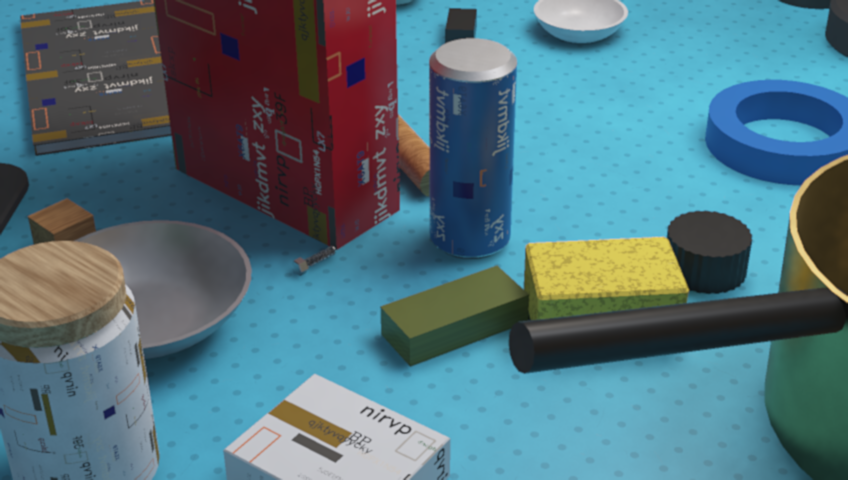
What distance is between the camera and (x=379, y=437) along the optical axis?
658mm

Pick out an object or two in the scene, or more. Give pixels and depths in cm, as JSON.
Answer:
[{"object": "cap", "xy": [710, 250], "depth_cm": 79.2}]

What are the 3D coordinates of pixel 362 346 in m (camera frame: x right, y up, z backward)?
(-0.036, -0.063, -0.762)

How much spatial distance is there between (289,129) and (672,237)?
249mm

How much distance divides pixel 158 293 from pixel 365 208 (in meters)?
0.145

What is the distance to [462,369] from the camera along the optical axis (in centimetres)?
74.4

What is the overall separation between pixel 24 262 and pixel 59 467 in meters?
0.100

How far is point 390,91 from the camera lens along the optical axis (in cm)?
82.5

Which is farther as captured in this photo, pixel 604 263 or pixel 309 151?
pixel 309 151

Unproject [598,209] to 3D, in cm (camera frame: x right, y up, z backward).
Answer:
(11.9, 2.1, -88.3)

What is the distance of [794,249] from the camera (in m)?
0.646

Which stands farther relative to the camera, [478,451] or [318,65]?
[318,65]

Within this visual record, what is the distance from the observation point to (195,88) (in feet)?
2.850

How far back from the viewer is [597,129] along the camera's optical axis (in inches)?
38.37

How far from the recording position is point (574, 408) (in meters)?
0.716

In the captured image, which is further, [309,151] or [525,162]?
[525,162]

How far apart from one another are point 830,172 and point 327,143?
0.975 ft

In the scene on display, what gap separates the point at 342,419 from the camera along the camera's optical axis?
66.9cm
